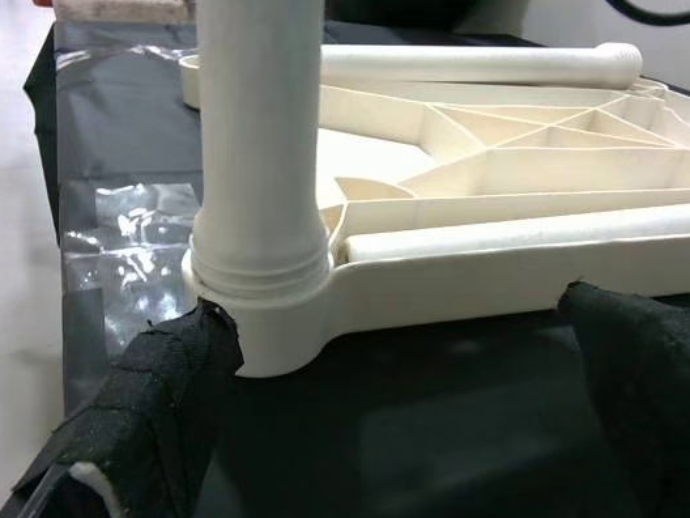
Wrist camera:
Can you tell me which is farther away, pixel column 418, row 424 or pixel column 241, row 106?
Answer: pixel column 418, row 424
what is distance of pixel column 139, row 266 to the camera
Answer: 23.4 cm
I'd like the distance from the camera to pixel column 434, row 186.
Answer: 24.0 cm
